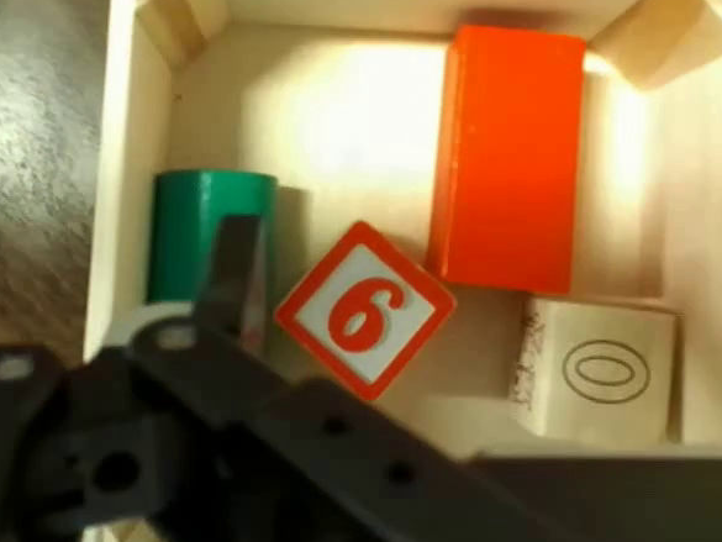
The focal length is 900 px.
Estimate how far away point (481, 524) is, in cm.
7.6
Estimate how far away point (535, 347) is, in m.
0.21
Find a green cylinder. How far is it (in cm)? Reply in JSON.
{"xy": [200, 194], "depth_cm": 20.1}
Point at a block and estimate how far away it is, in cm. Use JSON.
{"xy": [502, 222], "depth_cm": 20.5}
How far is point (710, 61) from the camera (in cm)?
20.0
